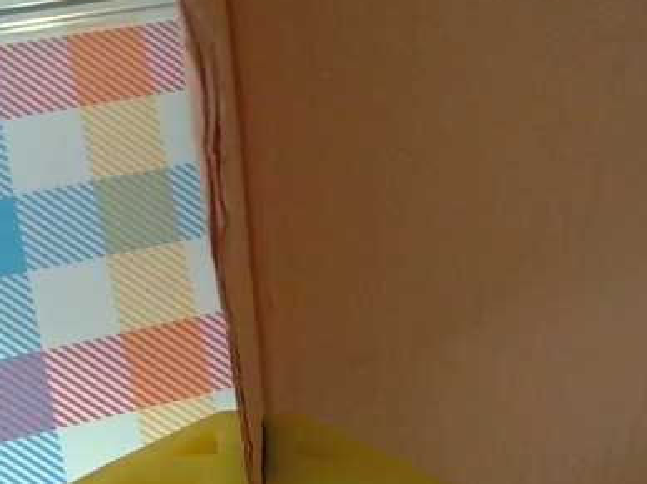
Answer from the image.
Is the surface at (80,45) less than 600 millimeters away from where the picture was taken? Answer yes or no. No.
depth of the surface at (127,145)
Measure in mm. 730 millimeters or so.
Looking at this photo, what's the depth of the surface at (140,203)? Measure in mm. Estimated at 730 millimeters.
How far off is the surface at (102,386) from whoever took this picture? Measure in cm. 70.9 centimeters from the camera.
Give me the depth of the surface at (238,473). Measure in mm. Approximately 73 millimeters.
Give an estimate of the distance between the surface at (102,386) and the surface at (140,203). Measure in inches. Estimated: 8.2 inches.
